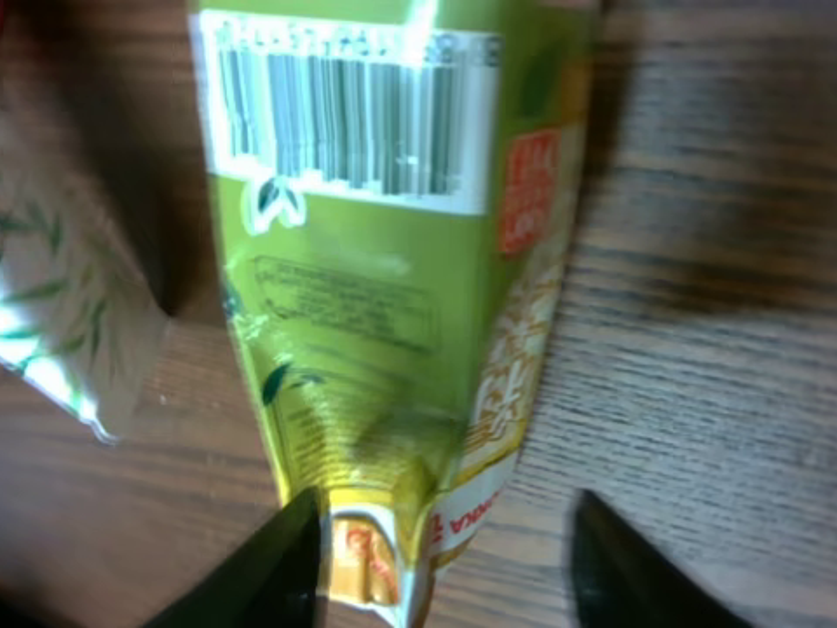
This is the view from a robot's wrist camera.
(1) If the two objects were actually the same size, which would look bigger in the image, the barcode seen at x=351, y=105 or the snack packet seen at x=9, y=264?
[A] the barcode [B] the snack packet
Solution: [A] the barcode
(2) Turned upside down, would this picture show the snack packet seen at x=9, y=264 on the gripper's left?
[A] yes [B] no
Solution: [B] no
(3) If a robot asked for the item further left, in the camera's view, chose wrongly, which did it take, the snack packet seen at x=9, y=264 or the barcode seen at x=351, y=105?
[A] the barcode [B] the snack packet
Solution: [A] the barcode
